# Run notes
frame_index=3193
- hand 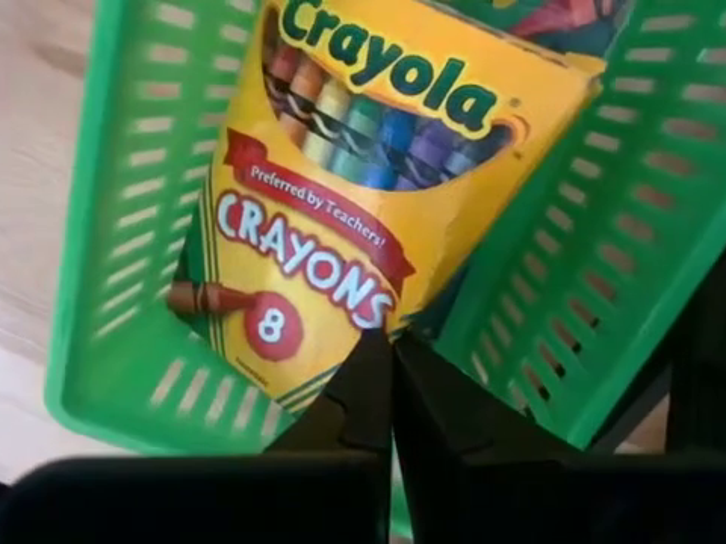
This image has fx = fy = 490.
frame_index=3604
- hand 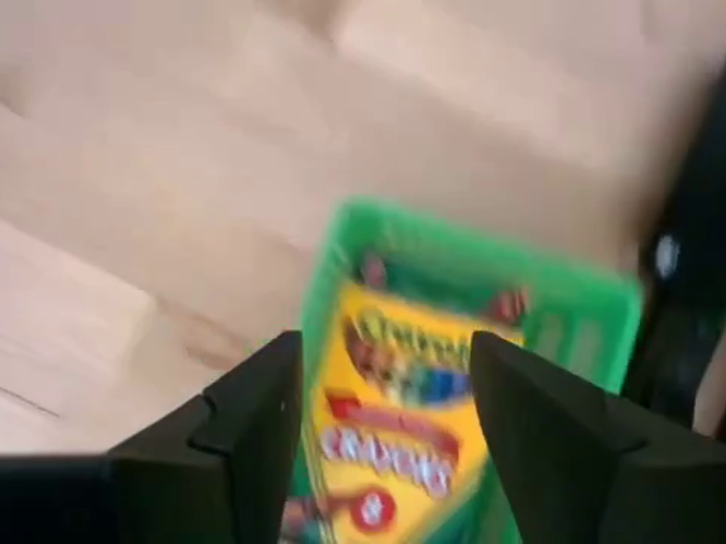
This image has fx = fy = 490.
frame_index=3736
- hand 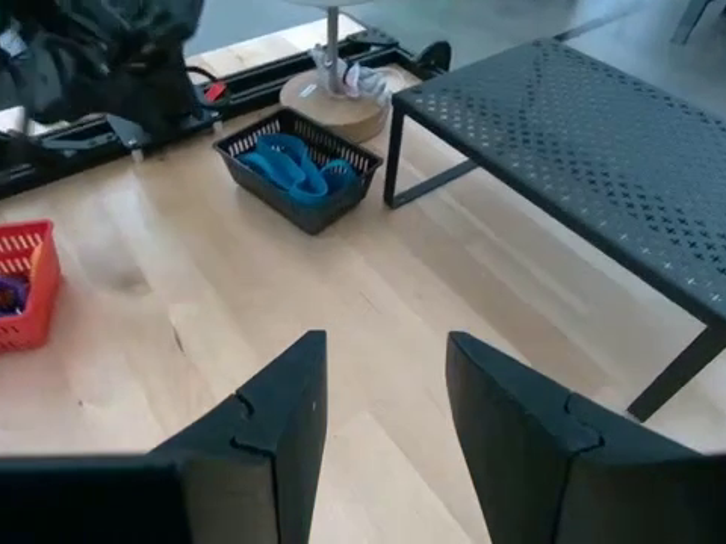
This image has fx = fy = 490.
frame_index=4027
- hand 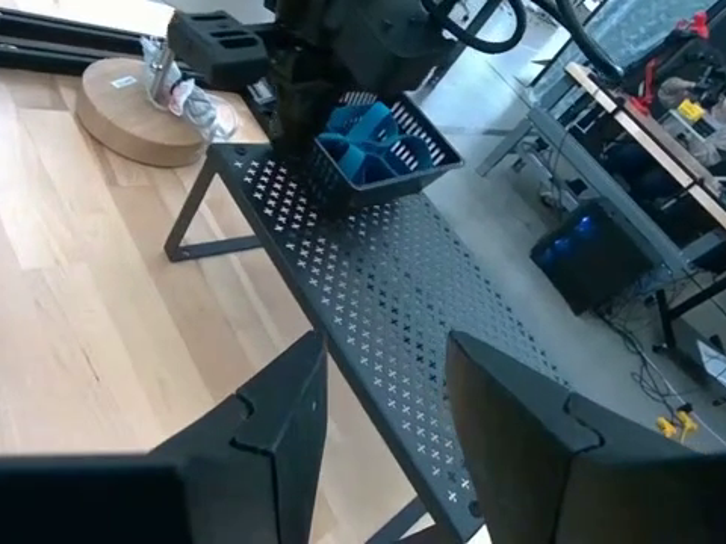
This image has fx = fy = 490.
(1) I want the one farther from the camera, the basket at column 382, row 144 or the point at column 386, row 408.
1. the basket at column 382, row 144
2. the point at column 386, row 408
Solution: 1
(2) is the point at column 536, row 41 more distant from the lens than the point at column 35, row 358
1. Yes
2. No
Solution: 1
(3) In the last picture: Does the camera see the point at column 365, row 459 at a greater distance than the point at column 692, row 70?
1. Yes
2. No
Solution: 2
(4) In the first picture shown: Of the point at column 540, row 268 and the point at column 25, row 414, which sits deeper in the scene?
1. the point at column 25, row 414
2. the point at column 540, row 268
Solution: 1
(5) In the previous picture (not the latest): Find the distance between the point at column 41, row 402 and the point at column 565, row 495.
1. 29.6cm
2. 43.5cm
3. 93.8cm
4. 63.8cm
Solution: 2
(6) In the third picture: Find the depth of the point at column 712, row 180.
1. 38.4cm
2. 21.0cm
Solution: 1
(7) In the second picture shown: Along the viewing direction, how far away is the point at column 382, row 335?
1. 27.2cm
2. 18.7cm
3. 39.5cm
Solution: 2
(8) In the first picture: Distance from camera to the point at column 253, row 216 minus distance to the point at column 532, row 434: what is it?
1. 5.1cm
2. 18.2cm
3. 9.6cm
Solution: 1
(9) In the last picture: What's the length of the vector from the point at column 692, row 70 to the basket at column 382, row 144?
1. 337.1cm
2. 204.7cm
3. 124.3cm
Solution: 1
